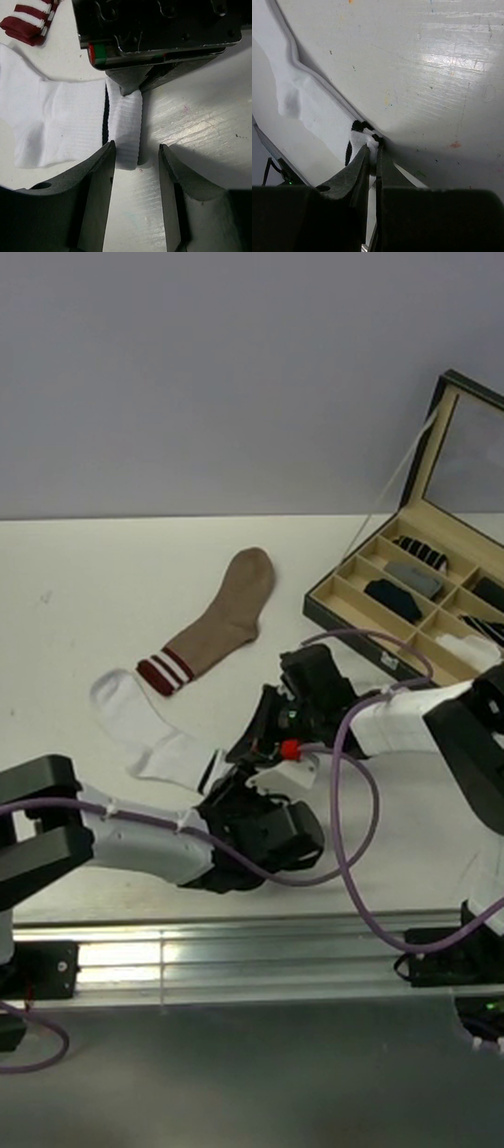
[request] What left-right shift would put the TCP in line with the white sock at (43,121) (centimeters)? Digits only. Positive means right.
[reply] -11
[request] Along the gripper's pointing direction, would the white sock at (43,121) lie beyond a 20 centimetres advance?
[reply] No.
